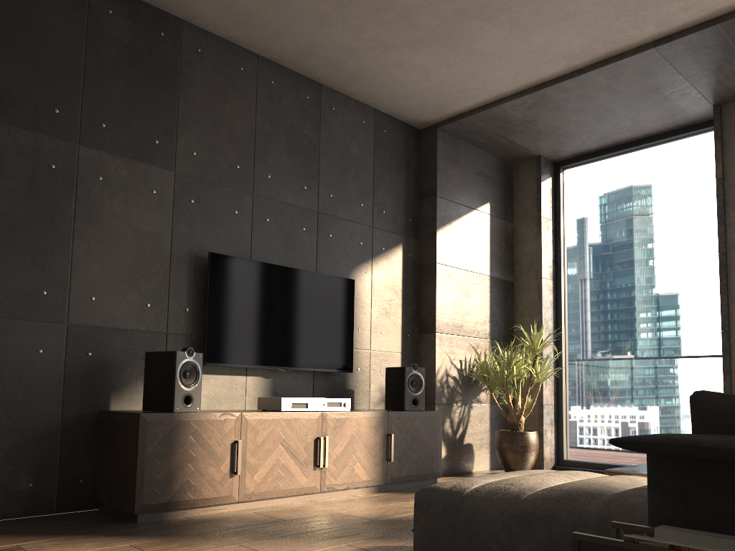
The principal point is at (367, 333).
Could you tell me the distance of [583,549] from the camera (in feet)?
4.77

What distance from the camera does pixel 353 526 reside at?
10.5 feet

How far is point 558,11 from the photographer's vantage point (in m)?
3.94

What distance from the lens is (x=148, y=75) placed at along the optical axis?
389cm

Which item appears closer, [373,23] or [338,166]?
[373,23]

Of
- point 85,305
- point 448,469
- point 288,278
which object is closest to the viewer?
point 85,305

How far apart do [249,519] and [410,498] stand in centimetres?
118

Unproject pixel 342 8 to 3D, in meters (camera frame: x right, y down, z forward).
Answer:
(-0.15, -2.02, 3.95)

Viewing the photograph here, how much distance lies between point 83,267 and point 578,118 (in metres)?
4.05

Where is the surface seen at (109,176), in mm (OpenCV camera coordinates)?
(-1502, -913, 3689)

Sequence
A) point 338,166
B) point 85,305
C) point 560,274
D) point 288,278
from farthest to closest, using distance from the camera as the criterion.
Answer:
point 560,274
point 338,166
point 288,278
point 85,305

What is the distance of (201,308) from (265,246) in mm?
689

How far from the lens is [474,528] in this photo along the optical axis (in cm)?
206

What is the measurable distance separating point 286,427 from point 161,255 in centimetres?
130

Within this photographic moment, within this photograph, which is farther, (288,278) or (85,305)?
(288,278)

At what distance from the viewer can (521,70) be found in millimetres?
4654

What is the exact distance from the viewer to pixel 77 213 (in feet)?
11.6

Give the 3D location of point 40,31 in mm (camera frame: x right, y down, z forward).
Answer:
(-1789, -1652, 3469)

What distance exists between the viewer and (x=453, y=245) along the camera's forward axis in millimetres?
5625

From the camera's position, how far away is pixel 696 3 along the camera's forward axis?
3.84 metres

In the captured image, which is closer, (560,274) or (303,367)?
(303,367)

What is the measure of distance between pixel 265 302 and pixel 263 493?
1.30 m

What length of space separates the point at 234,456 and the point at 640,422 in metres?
3.71
